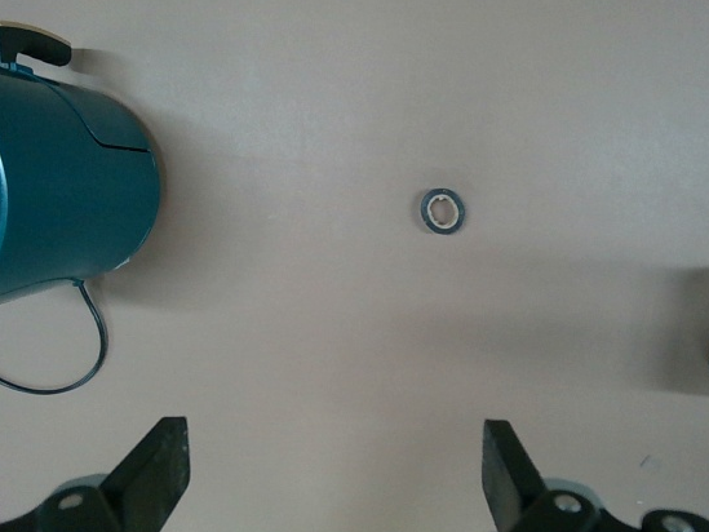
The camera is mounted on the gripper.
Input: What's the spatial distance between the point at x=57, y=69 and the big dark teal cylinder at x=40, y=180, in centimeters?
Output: Around 27.3 centimeters
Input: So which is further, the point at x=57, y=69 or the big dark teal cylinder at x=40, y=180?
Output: The point at x=57, y=69
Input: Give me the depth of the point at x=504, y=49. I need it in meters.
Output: Around 0.566 meters
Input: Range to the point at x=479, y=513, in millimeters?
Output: Around 658 millimeters
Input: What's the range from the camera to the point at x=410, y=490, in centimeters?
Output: Around 66.0 centimeters
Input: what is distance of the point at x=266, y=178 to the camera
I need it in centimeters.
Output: Around 60.8 centimeters
